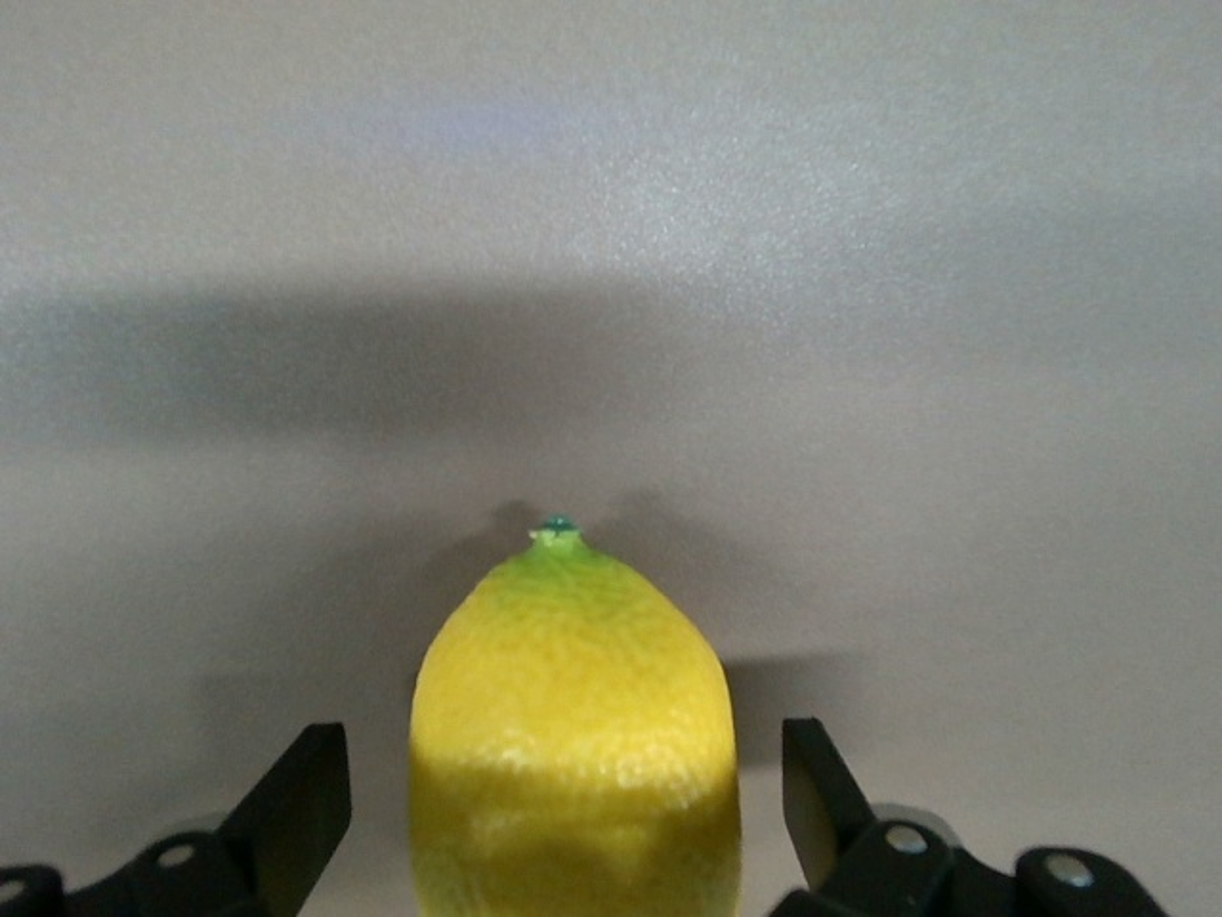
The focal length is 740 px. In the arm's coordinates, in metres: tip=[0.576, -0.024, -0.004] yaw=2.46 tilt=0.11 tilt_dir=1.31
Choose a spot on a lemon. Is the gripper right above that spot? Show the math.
Lemon: pixel (575, 738)
Going straight down, the gripper lands at: (566, 726)
Error right in the picture ≈ 0.002 m
Error up in the picture ≈ 0.032 m
Picture right, in the arm's axes = (cos(yaw), sin(yaw)) = (cos(2.46), sin(2.46)) = (-0.777, 0.630)
Picture up, in the arm's axes = (-sin(yaw), cos(yaw)) = (-0.630, -0.777)
Move = error right × picture right + error up × picture up = 0.002 × (-0.777, 0.630) + 0.032 × (-0.630, -0.777) = (-0.022, -0.024) m
Target = tip + move = (0.576, -0.024) + (-0.022, -0.024) = (0.554, -0.048) m
Length of the move = √((-0.022)² + (-0.024)²) = 0.033 m
Lined up (within 0.02 m)? 0.033 ≥ 0.02, so no
